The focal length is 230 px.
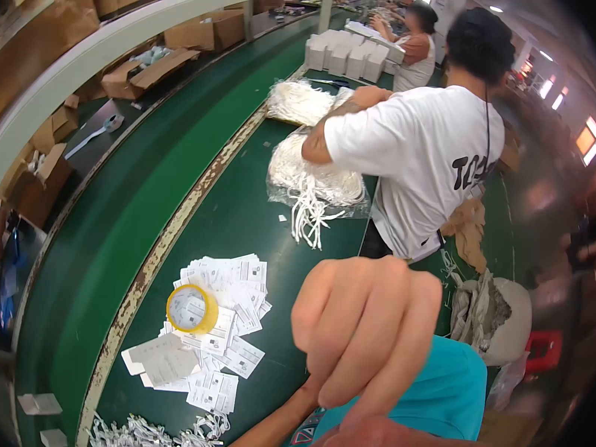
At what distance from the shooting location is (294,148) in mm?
576

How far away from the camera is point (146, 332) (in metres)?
0.37

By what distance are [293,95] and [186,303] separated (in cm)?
63.3

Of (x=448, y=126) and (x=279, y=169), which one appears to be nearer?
(x=448, y=126)

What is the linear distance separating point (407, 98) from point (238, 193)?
0.45 meters

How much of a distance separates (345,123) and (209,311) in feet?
1.43

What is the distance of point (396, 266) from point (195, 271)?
1.424ft

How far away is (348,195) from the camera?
56.3 cm

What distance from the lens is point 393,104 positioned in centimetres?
37.6

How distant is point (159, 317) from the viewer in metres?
0.39

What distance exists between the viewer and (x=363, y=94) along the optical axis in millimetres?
526

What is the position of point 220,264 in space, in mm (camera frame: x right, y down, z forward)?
(-164, 89, 465)

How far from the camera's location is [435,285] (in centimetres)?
11.3

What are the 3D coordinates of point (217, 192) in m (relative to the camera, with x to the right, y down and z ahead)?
(-0.199, -0.078, 0.544)

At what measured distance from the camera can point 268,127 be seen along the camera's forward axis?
66.5 centimetres

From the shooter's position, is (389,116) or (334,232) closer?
(389,116)

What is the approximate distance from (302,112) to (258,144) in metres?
0.17

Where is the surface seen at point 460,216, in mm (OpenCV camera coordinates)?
(1117, -40, 1280)

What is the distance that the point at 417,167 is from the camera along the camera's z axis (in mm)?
452

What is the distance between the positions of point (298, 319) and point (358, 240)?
453mm
